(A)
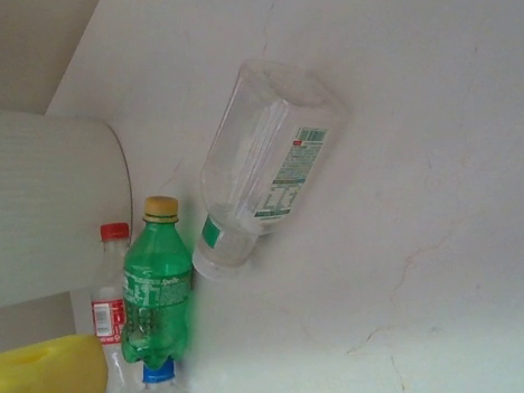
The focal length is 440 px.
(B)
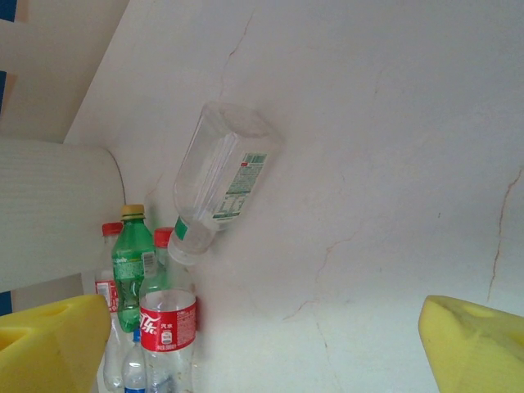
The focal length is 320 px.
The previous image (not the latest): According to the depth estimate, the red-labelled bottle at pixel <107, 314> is 45.9 cm from the camera.
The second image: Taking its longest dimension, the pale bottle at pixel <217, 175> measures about 15.2 cm.
